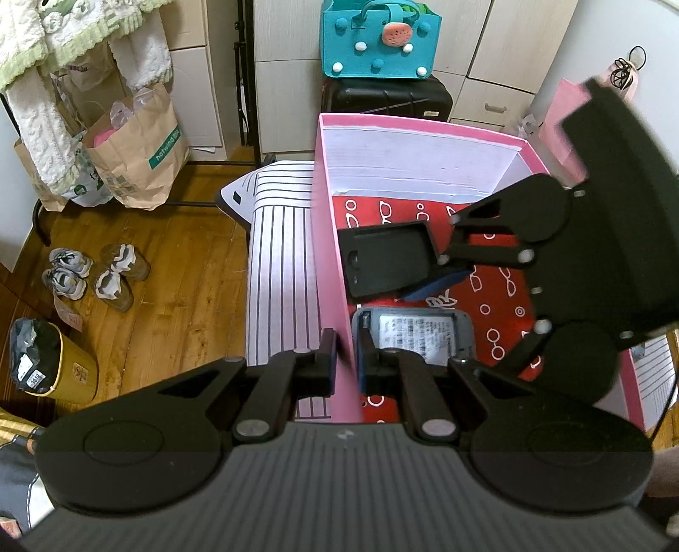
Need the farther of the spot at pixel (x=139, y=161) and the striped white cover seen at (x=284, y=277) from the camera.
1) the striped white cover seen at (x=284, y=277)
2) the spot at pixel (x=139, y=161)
2)
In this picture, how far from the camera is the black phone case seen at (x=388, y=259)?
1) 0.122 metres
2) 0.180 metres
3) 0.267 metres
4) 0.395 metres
3)
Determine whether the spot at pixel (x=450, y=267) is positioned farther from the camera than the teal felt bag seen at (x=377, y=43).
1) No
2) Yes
1)
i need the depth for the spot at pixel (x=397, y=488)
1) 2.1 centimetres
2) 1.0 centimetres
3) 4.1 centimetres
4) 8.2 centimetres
3)
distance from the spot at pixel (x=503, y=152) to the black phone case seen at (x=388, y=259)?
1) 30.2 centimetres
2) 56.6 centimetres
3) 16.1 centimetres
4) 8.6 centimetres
3)
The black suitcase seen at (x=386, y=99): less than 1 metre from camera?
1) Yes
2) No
1)
